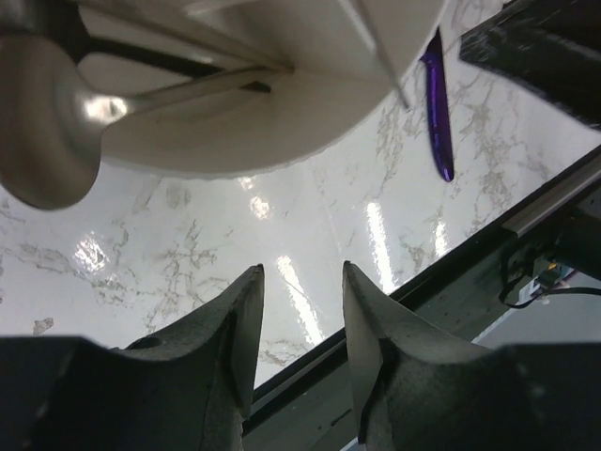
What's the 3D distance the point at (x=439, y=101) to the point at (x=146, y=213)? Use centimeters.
The point at (x=439, y=101) and the point at (x=146, y=213) are 20.3 cm apart.

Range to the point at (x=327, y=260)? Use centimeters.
From the lens, the point at (x=327, y=260) is about 26.7 cm away.

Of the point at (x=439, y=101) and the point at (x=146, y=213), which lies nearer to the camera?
Of the point at (x=146, y=213) and the point at (x=439, y=101), the one nearer the lens is the point at (x=146, y=213).

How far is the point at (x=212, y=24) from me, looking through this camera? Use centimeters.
The distance between the lens and the point at (x=212, y=24) is 15.3 cm.

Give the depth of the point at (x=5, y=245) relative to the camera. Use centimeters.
The point at (x=5, y=245) lies at roughly 16.2 cm from the camera.

